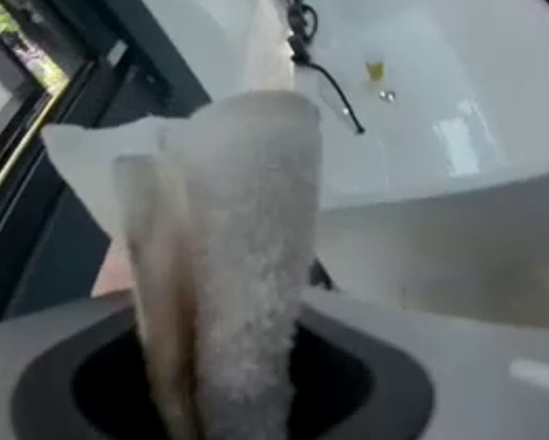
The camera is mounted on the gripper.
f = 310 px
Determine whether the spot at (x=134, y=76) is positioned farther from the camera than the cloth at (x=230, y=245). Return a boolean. true
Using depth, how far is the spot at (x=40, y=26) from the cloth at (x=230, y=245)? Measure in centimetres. approximately 30.1 centimetres
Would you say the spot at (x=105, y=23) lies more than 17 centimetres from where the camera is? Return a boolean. true
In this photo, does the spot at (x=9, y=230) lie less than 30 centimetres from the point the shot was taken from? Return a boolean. true
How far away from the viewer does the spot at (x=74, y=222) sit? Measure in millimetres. approximately 230 millimetres
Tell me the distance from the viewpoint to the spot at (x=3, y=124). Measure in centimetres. approximately 23.3 centimetres
